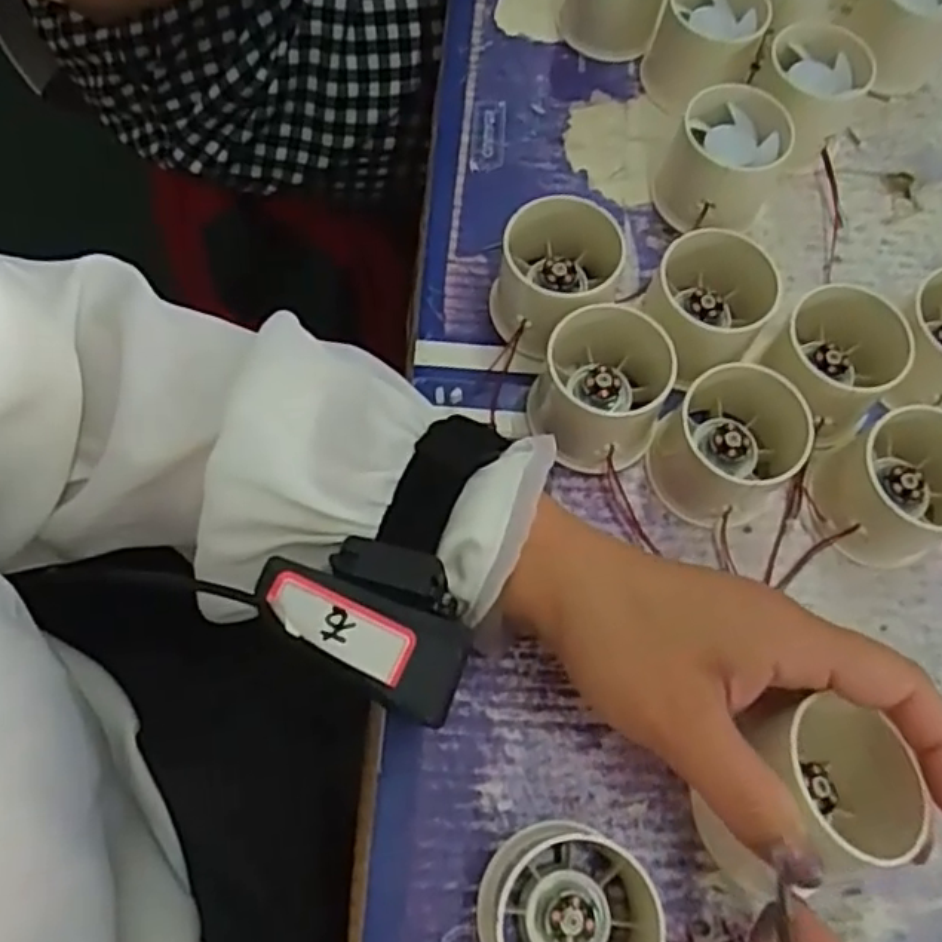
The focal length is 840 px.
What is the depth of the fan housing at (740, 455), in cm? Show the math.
Opposite edges: (789, 381), (665, 506)
True size ~ 7.3 cm
Size in the image = sqrt((789 - 665)**2 + (506 - 381)**2) = 176 px
Distance from the camera = focal length * true size / size in the image = 840 * 7.3 / 176 = 34.8 cm
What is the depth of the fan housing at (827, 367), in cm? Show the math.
Opposite edges: (914, 339), (815, 447)
True size ~ 6.4 cm
Size in the image = sqrt((914 - 815)**2 + (447 - 339)**2) = 147 px
Distance from the camera = focal length * true size / size in the image = 840 * 6.4 / 147 = 36.6 cm
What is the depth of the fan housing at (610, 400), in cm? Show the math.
Opposite edges: (635, 309), (565, 467)
True size ~ 7.2 cm
Size in the image = sqrt((635 - 565)**2 + (467 - 309)**2) = 173 px
Distance from the camera = focal length * true size / size in the image = 840 * 7.2 / 173 = 35.0 cm
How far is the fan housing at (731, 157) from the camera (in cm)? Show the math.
Opposite edges: (750, 85), (681, 232)
True size ~ 7.8 cm
Size in the image = sqrt((750 - 681)**2 + (232 - 85)**2) = 162 px
Distance from the camera = focal length * true size / size in the image = 840 * 7.8 / 162 = 40.4 cm
